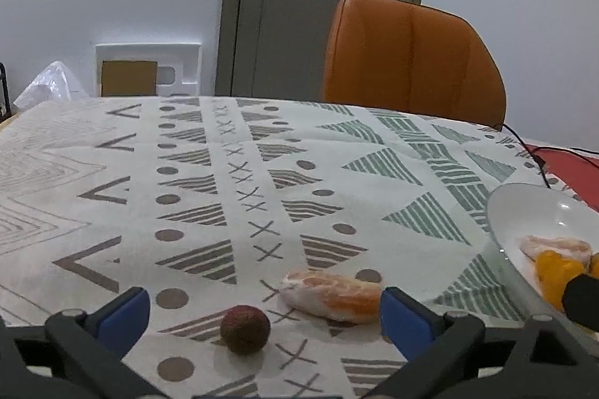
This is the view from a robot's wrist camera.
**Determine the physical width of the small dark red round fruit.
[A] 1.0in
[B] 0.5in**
A

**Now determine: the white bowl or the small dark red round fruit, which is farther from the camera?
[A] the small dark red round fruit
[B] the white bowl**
B

